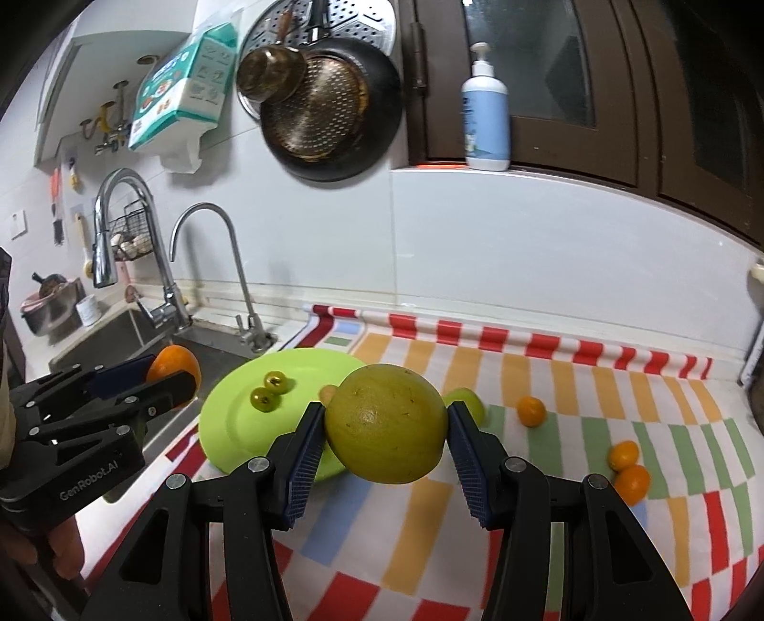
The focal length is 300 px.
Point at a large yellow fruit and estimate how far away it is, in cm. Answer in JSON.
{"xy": [386, 423], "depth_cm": 9.8}
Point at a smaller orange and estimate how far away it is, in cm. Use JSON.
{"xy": [531, 412], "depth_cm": 27.5}
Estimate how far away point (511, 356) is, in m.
0.395
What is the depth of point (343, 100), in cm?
28.0
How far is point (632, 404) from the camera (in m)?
0.279
